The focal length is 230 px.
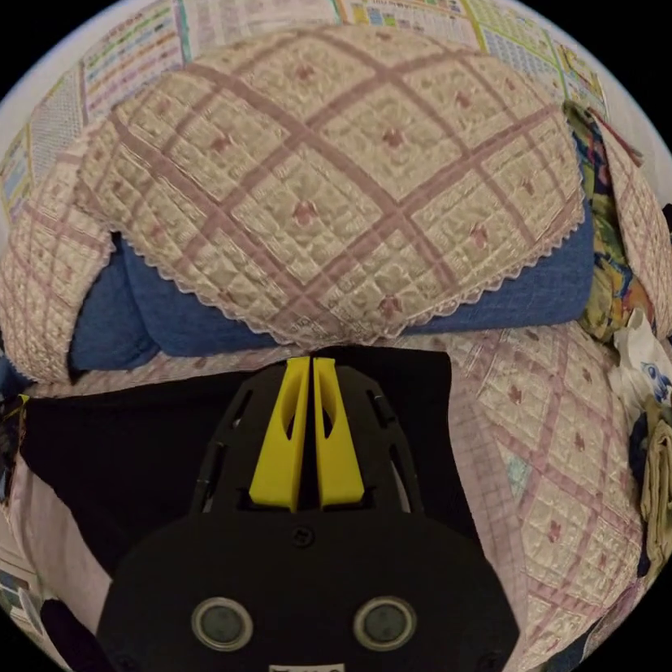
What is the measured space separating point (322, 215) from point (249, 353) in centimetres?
40.8

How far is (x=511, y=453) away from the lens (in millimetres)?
356

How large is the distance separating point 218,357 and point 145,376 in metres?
0.294

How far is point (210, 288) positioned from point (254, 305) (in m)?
0.103

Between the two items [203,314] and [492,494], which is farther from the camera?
[203,314]

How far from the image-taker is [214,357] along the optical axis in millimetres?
614

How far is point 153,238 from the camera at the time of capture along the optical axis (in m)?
0.398

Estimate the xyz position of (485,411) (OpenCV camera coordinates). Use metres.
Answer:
(0.334, 0.156, 0.430)

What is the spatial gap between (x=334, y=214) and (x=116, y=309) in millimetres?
708

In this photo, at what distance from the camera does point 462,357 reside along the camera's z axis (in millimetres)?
531

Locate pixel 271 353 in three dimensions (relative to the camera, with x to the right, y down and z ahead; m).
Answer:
(-0.169, 0.043, 0.589)

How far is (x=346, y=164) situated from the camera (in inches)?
14.09

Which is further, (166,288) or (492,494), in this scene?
(166,288)

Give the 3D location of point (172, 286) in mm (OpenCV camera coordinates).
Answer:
(-360, -121, 431)

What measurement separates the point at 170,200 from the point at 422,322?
0.601 metres

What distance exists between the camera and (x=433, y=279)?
41.7 centimetres

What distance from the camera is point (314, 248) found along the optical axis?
40.1 centimetres

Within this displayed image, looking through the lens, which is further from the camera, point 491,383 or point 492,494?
point 491,383

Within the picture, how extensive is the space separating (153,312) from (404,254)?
63.2cm

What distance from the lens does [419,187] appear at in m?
0.364

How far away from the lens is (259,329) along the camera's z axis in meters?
0.474
